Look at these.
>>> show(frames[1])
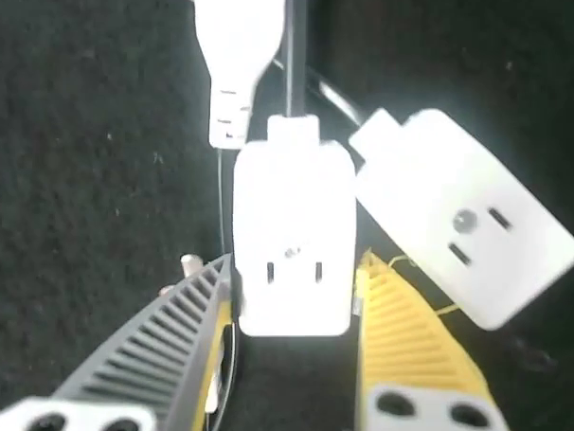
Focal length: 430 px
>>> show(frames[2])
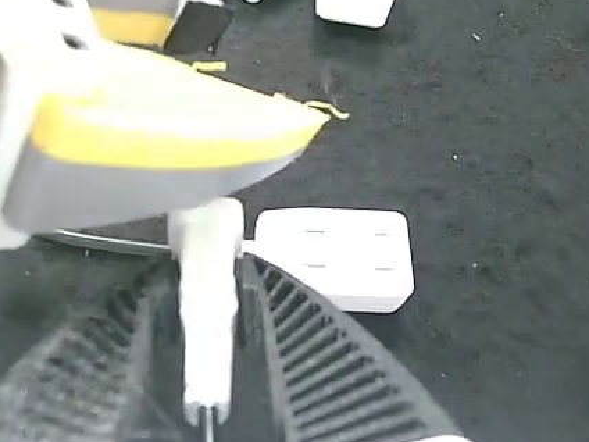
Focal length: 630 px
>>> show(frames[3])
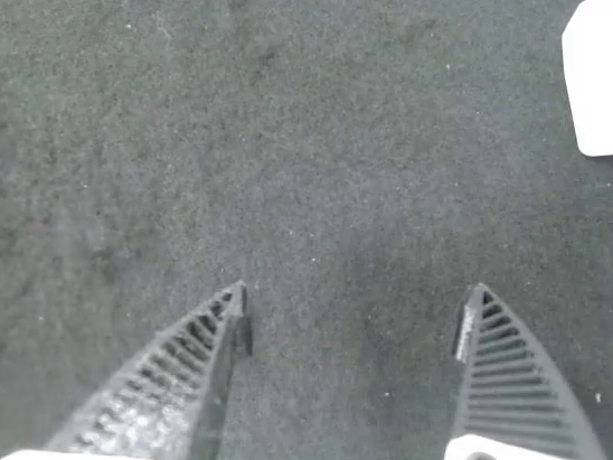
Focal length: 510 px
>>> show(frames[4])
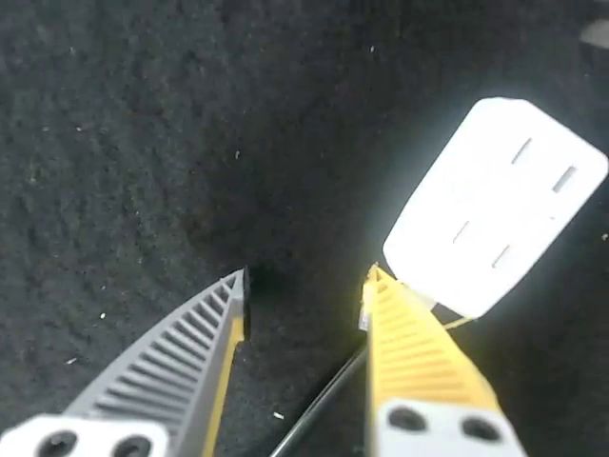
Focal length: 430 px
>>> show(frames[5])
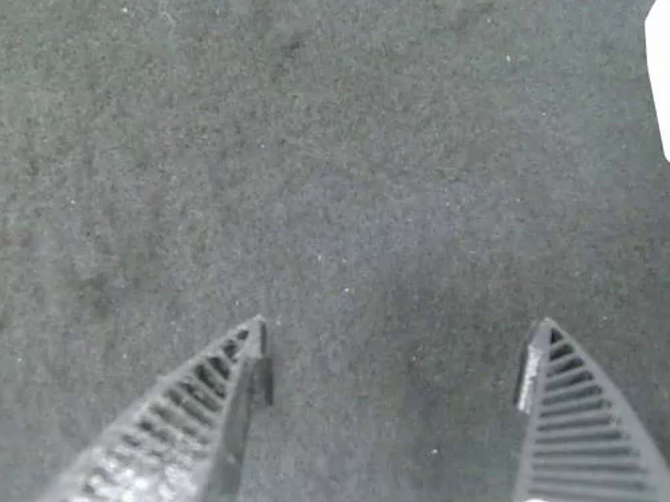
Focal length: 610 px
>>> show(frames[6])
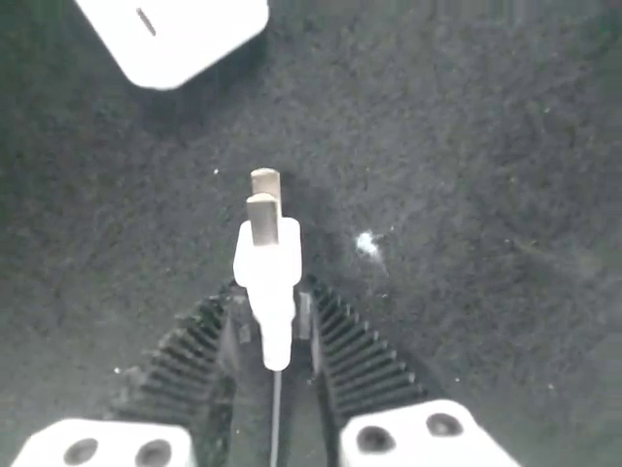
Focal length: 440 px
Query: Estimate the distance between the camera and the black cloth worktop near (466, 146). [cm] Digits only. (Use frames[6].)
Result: 11.3
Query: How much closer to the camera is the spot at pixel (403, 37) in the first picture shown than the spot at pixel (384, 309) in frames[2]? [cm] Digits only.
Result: 10.1
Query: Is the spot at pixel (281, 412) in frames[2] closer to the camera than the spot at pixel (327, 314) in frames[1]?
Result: yep
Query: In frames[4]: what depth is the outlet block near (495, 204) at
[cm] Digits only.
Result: 11.4
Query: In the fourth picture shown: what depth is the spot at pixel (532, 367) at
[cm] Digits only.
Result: 13.5
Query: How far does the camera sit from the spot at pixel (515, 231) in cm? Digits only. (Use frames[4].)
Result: 11.5
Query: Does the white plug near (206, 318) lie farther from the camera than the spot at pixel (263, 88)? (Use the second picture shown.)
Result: nope
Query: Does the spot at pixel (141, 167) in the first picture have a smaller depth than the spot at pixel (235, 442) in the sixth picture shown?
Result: yep
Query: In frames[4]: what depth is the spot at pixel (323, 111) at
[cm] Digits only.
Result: 12.1
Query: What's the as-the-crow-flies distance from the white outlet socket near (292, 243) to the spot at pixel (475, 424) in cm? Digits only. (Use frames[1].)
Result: 5.1
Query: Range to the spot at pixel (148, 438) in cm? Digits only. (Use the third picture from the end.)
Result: 6.9
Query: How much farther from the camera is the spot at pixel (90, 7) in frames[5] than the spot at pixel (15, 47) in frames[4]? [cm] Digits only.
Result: 8.8
